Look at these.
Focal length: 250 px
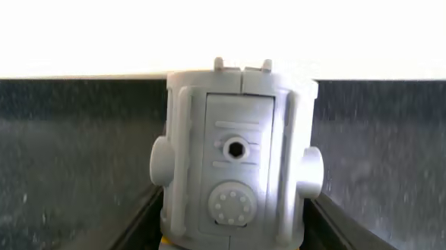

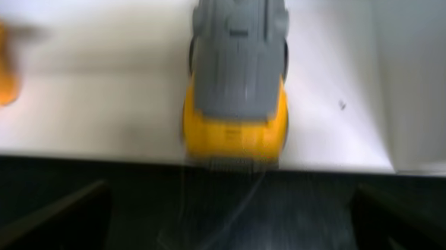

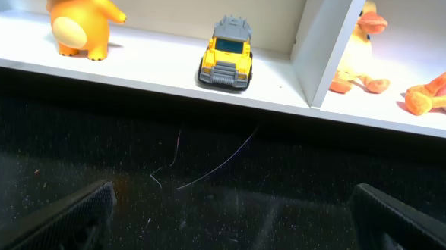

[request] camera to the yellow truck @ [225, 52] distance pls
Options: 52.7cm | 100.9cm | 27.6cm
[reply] 27.6cm
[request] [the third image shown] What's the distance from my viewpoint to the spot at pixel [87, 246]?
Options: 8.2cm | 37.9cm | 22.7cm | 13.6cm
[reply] 8.2cm
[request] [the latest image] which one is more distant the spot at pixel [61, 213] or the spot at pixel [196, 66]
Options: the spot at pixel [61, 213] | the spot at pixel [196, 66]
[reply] the spot at pixel [196, 66]
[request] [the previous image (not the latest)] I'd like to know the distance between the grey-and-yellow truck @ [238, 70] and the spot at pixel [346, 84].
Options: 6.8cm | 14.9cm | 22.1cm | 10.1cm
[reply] 10.1cm
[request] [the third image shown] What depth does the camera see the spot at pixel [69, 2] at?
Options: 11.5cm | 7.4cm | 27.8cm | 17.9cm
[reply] 27.8cm
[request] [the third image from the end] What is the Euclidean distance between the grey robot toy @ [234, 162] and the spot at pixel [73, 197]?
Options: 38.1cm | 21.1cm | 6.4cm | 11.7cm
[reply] 21.1cm
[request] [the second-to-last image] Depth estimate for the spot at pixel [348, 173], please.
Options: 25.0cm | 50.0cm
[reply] 25.0cm
